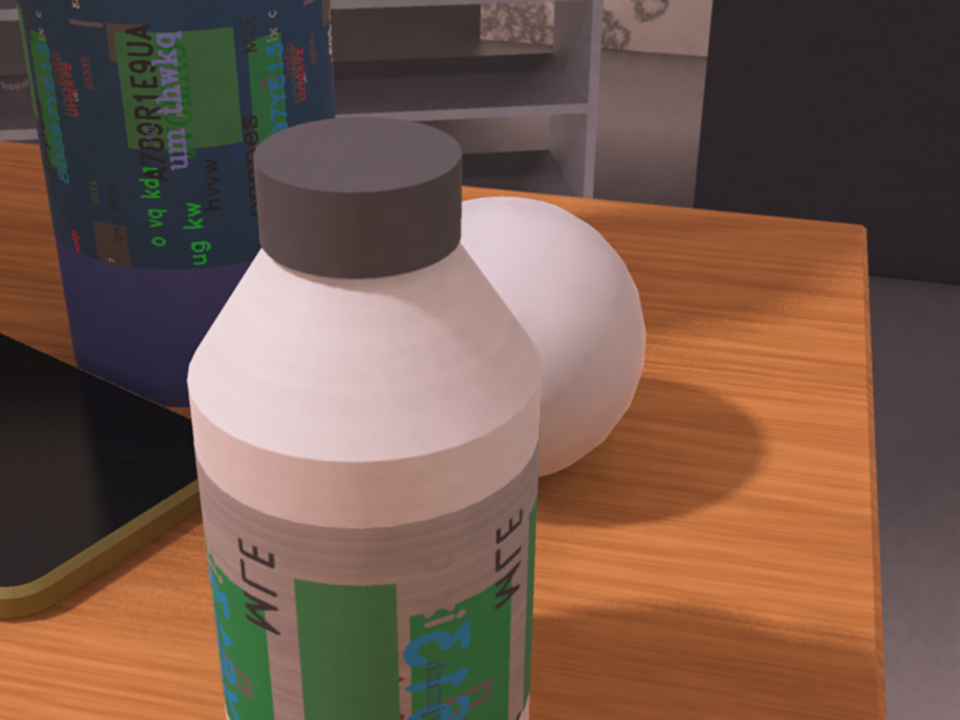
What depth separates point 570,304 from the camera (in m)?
0.286

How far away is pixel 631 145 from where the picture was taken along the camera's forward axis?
2.283m

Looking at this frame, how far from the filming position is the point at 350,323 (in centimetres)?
18.9

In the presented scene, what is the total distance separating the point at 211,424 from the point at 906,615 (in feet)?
3.772

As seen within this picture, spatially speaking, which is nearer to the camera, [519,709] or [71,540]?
[519,709]

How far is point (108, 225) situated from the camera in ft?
1.076

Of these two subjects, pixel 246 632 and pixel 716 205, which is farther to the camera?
pixel 716 205

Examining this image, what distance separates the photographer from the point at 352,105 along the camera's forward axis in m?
1.597

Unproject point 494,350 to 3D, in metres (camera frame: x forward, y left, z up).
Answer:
(0.199, -0.002, 0.001)

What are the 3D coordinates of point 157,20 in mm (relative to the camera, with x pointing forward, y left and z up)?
(300, 72, 76)

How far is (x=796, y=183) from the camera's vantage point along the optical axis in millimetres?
1811

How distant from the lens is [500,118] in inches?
94.25

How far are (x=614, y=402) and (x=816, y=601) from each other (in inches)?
2.37

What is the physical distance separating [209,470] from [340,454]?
0.027 meters

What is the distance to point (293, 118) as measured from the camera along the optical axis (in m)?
0.327
